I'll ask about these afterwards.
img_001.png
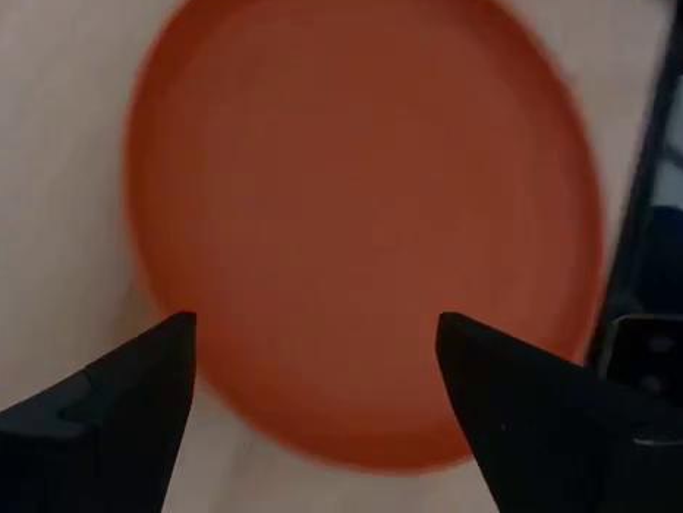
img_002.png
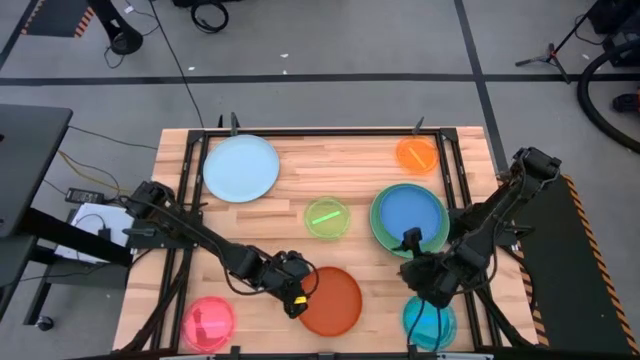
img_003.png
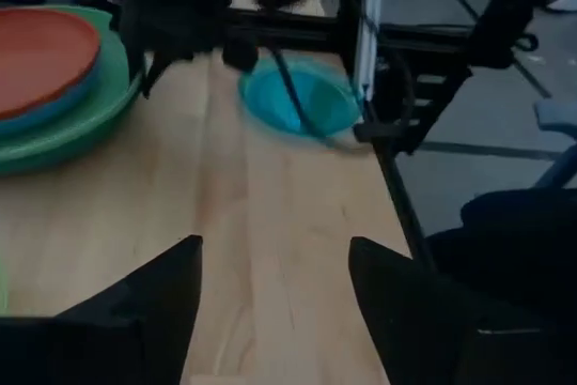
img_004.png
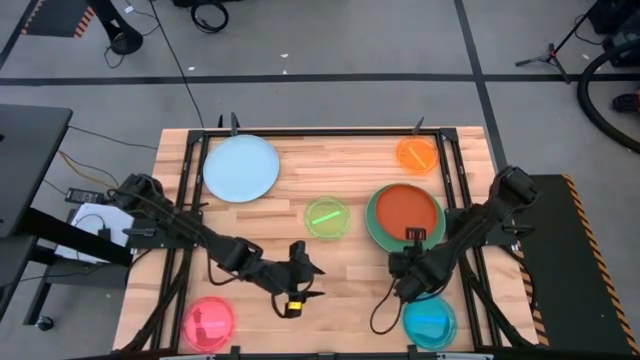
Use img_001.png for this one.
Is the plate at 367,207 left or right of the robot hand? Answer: right
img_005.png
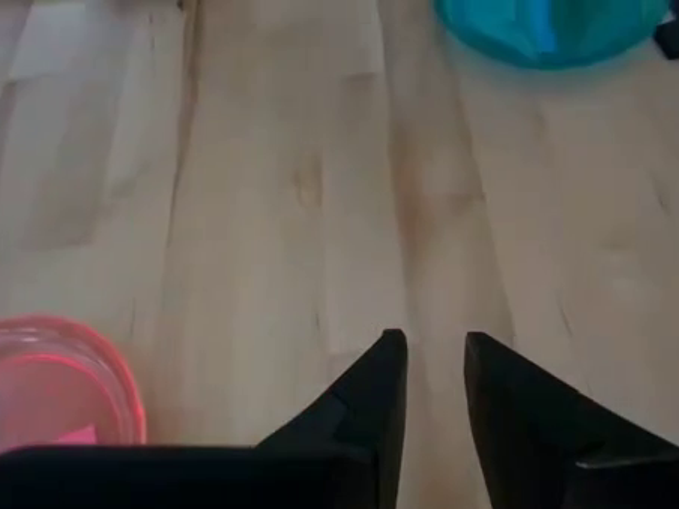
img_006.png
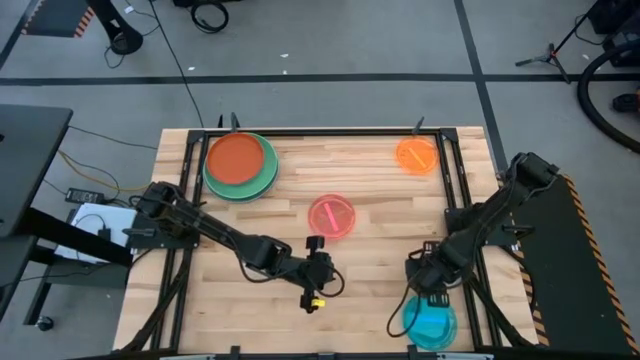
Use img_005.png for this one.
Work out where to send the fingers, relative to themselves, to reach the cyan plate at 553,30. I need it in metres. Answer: 0.095 to the right / 0.100 up / 0.272 forward
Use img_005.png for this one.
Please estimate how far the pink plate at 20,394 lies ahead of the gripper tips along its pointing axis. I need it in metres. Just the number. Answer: 0.113
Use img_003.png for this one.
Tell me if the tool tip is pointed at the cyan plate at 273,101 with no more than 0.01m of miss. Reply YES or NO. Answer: NO
